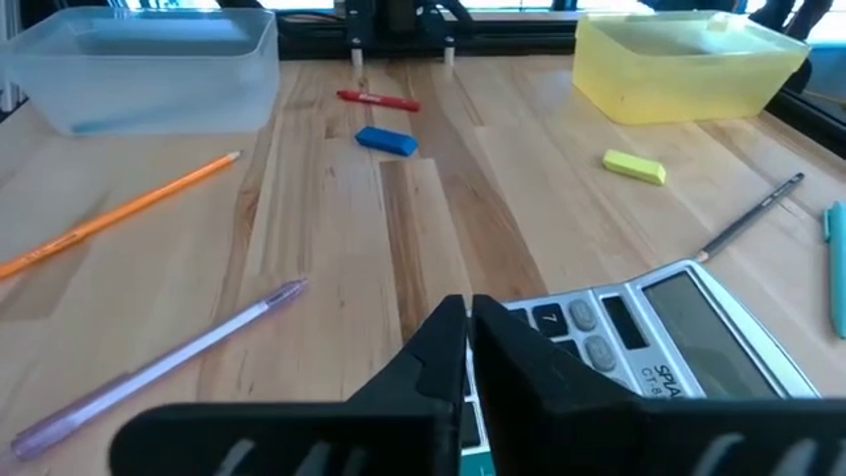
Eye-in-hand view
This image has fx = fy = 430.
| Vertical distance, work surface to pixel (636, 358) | 2.7 cm |
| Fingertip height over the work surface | 10.3 cm |
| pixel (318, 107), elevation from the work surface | 0.0 cm |
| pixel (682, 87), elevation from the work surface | 3.7 cm |
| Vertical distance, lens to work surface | 19.0 cm |
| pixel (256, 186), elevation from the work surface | 0.0 cm |
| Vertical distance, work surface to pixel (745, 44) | 5.1 cm |
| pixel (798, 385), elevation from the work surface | 4.5 cm |
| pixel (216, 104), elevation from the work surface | 2.6 cm |
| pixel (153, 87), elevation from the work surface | 4.2 cm |
